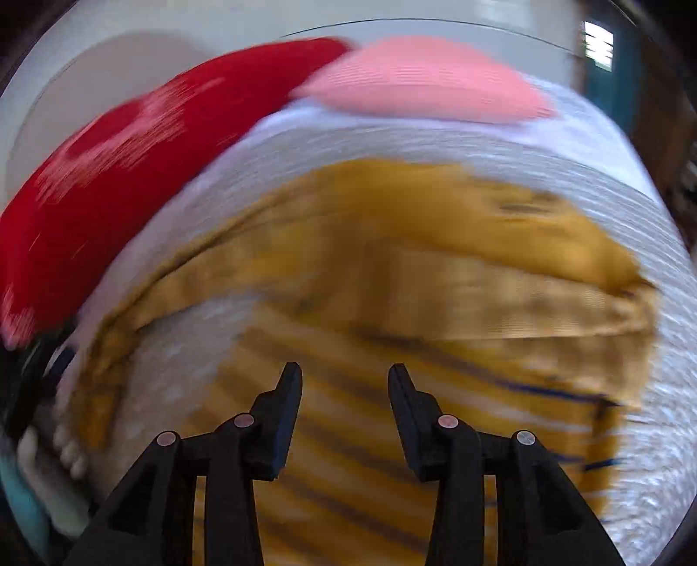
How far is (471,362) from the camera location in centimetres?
16.0

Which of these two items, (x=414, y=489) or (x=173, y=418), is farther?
(x=173, y=418)

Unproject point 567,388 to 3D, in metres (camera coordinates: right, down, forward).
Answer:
(0.142, 0.056, 0.119)

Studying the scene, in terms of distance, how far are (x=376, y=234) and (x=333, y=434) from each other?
167mm

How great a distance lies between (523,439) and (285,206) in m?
0.293

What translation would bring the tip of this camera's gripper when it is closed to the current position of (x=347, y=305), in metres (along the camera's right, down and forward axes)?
(0.002, -0.032, 0.070)

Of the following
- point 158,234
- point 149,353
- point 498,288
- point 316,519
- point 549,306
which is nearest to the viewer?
point 316,519

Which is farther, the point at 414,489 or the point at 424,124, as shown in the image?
the point at 424,124

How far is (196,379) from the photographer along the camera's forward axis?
0.655 ft

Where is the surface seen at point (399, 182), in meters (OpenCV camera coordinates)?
(0.060, -0.126, 0.266)

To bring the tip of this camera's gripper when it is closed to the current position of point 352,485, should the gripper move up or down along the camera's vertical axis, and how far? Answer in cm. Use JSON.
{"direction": "down", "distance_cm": 7.5}

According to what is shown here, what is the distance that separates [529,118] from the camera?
0.279m

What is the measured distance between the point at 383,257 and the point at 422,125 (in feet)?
1.061

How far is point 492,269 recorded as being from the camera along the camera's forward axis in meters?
0.192

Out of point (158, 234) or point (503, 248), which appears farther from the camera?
point (158, 234)

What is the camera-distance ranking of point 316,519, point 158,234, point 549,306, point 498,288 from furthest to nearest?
point 158,234, point 498,288, point 549,306, point 316,519

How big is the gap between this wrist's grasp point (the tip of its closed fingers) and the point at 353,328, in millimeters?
63

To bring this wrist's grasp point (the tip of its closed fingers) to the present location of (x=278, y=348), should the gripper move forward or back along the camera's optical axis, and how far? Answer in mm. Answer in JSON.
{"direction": "forward", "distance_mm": 63}

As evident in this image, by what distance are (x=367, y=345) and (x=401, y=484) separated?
9.5 centimetres

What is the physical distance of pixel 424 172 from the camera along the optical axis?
0.269 metres

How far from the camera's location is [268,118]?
20.39 inches

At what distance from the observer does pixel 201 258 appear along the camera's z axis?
0.247m

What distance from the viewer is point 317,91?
35.4 cm

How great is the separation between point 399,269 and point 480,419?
0.127m

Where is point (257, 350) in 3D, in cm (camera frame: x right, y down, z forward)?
(-6.7, 3.9, 19.6)

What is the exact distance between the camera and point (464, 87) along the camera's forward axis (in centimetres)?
27.9

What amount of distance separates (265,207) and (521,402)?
11.79 inches
